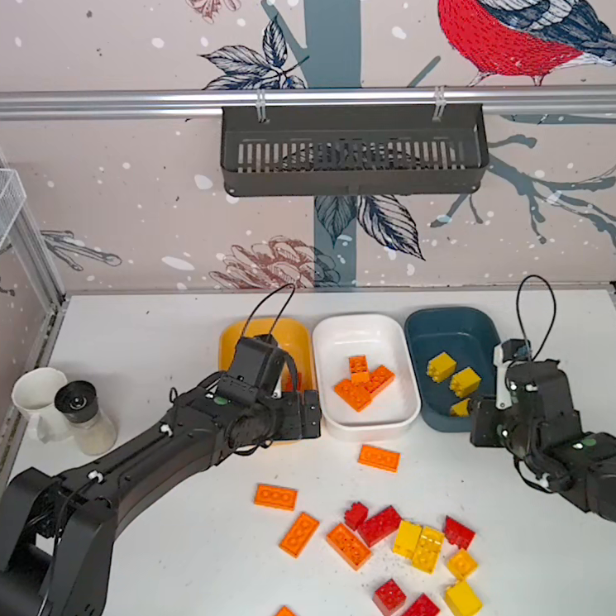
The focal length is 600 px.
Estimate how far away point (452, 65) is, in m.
0.937
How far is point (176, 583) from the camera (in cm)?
86.0
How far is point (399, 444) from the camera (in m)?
1.008
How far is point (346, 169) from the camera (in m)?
1.072
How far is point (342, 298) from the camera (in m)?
1.282
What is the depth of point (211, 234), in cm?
117.9
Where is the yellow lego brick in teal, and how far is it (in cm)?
(444, 365), 107.5 cm
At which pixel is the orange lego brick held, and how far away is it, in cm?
(364, 382), 105.4 cm
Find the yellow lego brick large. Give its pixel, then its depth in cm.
(421, 546), 88.0 cm
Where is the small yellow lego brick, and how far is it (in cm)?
(463, 565), 86.8 cm
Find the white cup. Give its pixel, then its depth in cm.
(35, 393), 95.8 cm
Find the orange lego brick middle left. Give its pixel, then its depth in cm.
(298, 537), 90.0 cm
